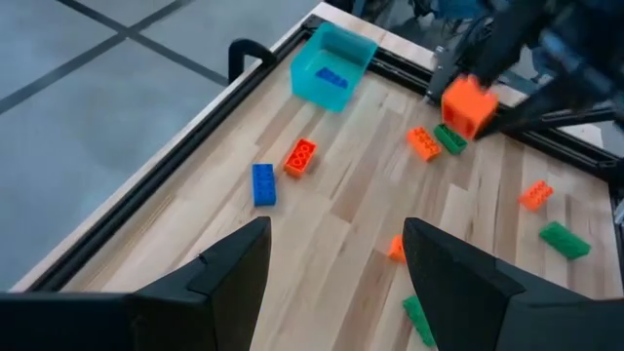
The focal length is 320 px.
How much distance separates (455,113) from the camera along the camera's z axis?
23.0cm

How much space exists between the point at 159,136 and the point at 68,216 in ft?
1.718

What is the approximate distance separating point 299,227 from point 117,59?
1877 mm

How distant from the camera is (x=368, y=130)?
59.8cm

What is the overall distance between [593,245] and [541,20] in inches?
20.16

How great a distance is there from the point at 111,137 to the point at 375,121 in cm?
142.4

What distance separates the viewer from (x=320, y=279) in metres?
0.428

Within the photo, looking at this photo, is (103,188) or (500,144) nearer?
(500,144)

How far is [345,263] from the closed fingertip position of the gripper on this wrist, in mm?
353

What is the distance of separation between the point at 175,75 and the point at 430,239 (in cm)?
199.7

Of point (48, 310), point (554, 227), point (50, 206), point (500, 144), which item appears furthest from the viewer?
point (50, 206)

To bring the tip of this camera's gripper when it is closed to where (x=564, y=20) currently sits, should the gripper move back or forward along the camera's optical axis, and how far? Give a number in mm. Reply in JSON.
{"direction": "forward", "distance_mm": 107}

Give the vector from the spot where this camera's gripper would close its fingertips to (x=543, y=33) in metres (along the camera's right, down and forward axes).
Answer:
(0.157, -0.124, 0.118)

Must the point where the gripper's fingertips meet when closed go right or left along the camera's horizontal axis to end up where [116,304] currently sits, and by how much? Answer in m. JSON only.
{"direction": "left", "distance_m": 0.032}

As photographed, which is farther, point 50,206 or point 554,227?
point 50,206

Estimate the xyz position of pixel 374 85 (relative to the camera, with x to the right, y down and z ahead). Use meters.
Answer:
(0.130, -0.199, 0.675)

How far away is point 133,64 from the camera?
179.1cm

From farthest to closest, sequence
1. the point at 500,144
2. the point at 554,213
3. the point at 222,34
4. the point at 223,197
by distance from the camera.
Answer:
1. the point at 222,34
2. the point at 500,144
3. the point at 554,213
4. the point at 223,197

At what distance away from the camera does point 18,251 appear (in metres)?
1.189

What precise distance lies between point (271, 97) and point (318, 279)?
0.345m

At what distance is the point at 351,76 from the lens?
665mm

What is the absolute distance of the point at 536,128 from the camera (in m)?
0.641

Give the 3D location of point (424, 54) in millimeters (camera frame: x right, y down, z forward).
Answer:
(269, -302, 765)

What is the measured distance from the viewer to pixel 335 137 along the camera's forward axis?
0.572 m

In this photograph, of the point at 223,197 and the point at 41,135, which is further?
the point at 41,135

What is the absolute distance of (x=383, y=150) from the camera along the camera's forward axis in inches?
22.72

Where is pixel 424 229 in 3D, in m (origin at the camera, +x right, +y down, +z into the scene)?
(0.033, 0.015, 0.094)
